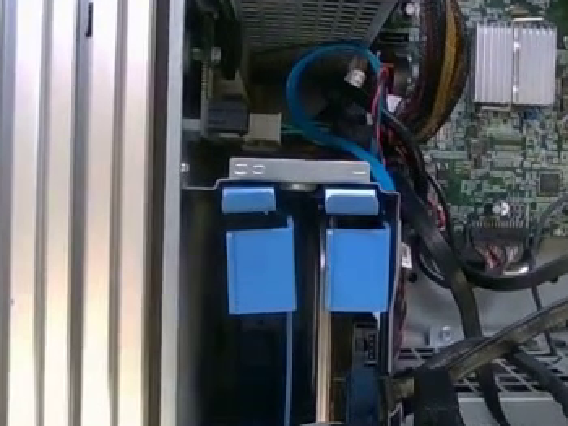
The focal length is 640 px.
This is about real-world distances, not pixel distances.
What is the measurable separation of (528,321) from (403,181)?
7.4 centimetres

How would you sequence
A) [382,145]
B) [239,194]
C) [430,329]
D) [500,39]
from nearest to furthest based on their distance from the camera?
1. [239,194]
2. [382,145]
3. [500,39]
4. [430,329]

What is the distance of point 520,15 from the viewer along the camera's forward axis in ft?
1.082

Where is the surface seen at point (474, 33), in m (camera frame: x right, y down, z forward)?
(0.101, -0.095, 0.328)

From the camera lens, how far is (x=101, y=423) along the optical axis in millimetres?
364

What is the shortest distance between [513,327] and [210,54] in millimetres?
136

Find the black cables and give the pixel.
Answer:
[537,280]

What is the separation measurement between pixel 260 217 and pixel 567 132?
213 millimetres

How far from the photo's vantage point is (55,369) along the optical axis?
36.2 cm

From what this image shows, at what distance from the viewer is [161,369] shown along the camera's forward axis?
19.3cm

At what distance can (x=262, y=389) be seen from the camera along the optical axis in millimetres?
281

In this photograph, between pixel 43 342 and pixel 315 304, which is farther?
pixel 43 342

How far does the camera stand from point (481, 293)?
351 mm

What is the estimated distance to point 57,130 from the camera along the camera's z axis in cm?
35.7

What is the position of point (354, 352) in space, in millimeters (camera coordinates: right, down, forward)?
(23, 45, 209)

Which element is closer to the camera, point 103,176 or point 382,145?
point 382,145

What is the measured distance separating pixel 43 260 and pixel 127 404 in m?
0.091

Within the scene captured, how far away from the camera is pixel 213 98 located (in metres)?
0.221
